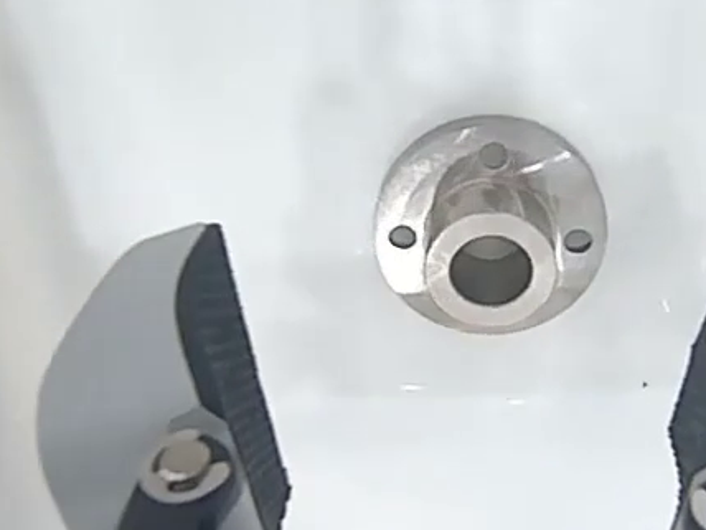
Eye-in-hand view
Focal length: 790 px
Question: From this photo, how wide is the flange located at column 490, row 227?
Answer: 5.5 cm.

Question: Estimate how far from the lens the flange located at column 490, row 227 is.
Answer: 17.3 cm.

